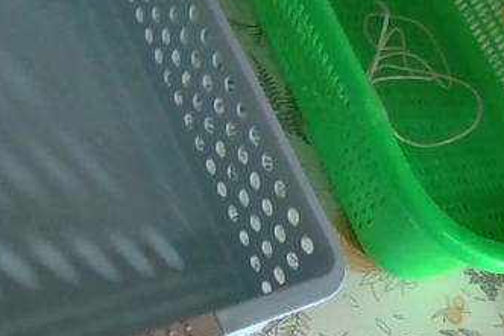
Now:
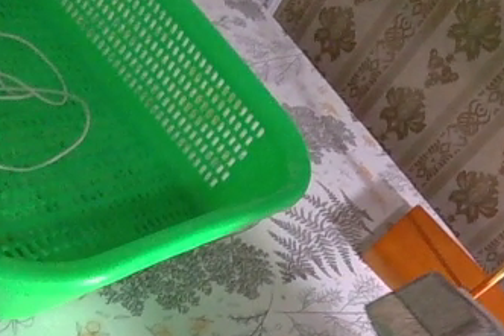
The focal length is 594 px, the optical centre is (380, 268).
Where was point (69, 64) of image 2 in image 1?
[452, 53]
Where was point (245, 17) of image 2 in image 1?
out of view
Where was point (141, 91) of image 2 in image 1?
out of view
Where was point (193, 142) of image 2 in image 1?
out of view
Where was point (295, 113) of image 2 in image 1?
out of view
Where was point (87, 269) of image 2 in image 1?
out of view
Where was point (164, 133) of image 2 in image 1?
out of view
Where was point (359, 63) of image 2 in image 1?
out of view
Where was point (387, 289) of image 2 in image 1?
out of view
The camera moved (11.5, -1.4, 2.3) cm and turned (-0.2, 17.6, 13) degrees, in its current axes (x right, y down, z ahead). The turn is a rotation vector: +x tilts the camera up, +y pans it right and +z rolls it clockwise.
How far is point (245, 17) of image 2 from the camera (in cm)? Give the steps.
Same point in image 1: out of view, so can't triangulate
Depth ~ 69.5 cm
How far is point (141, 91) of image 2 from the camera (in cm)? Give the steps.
Same point in image 1: out of view, so can't triangulate
Depth ~ 48.0 cm
